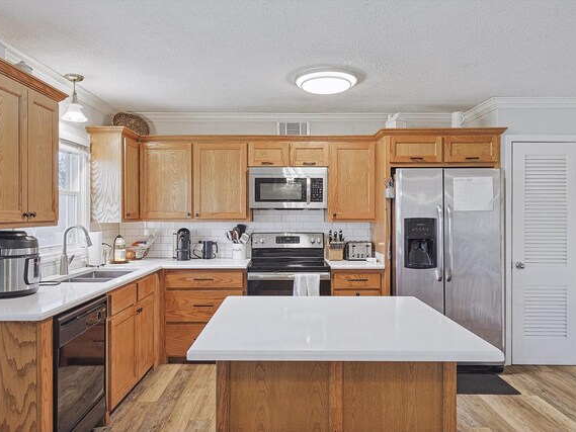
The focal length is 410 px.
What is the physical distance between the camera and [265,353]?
1.37 m

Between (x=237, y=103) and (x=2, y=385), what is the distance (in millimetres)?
2909

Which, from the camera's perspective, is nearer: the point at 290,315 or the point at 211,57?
the point at 290,315

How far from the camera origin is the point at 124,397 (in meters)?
2.89

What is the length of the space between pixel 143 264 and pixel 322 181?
1.86 meters

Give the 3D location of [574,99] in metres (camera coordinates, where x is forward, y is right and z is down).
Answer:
(3.73, 2.58, -1.05)

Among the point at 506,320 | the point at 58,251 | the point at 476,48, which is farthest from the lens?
the point at 506,320

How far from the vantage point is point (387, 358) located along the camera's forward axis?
1.37 metres

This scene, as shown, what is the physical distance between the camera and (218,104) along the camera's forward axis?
3.95m

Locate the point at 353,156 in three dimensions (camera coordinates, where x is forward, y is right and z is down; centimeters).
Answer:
(401, 64, -59)

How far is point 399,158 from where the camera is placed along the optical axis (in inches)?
146

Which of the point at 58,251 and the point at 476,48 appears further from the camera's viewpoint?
the point at 58,251

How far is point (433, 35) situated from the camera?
2463mm

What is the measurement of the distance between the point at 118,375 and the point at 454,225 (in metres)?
2.88

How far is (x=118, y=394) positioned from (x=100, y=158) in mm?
2034

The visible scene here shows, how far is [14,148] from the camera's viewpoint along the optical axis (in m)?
2.13

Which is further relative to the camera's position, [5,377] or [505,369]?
[505,369]

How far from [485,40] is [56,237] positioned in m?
3.34

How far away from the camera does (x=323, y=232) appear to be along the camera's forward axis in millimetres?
4325

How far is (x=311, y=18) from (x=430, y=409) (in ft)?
6.50

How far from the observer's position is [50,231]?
308cm

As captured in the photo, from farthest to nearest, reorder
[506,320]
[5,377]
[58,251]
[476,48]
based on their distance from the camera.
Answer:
[506,320], [58,251], [476,48], [5,377]

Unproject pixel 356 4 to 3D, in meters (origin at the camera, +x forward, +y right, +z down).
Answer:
(2.09, 0.35, -1.08)
